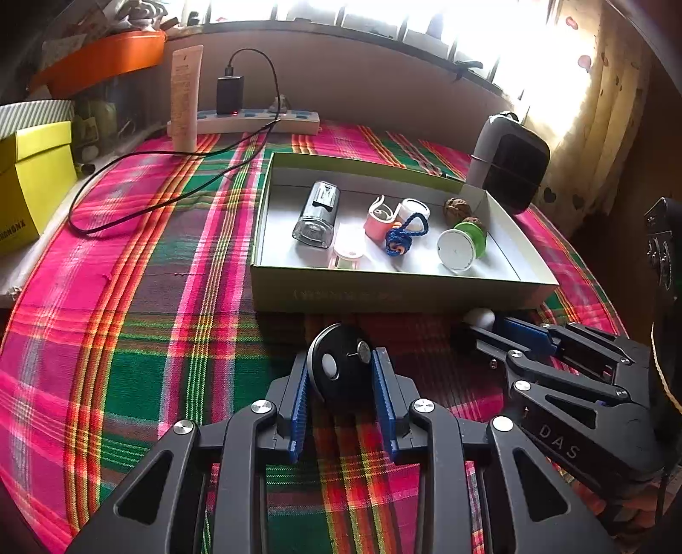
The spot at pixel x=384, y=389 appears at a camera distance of 3.5 inches.
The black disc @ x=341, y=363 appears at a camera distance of 4.2 inches.
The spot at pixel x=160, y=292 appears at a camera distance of 5.3 inches.
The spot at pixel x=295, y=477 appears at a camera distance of 3.6 inches.
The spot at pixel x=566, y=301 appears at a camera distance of 8.7 inches.
